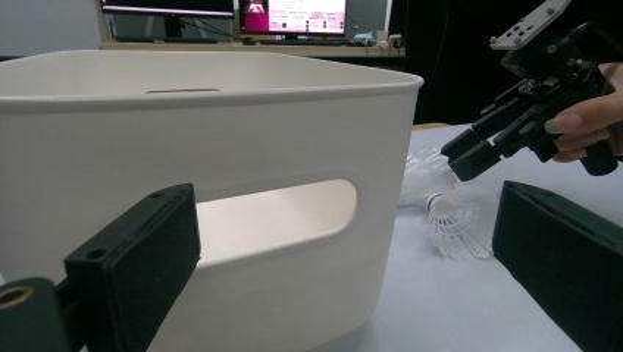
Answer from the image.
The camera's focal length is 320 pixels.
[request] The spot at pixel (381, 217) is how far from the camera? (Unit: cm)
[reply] It's 16.0 centimeters away.
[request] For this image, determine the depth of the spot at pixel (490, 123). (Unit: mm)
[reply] About 334 millimeters from the camera.
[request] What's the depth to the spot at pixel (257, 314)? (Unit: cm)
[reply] 14.3 centimeters.
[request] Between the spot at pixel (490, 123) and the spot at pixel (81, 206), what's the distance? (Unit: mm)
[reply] Just about 356 millimeters.
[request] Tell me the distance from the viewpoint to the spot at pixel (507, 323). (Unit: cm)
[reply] That's 20.3 centimeters.
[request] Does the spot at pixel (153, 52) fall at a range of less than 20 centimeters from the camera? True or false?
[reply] False.
